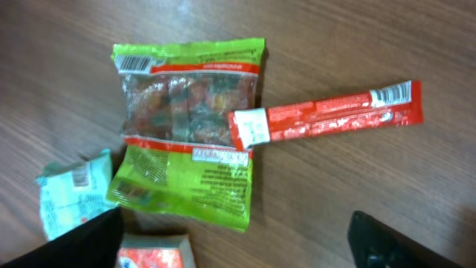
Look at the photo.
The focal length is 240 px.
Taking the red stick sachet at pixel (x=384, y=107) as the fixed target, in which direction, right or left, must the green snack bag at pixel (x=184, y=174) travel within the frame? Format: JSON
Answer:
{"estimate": "right"}
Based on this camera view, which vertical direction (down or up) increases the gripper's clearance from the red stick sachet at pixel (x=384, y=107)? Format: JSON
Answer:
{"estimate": "down"}
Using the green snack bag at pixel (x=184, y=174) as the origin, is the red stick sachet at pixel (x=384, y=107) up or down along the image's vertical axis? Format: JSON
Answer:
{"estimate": "up"}
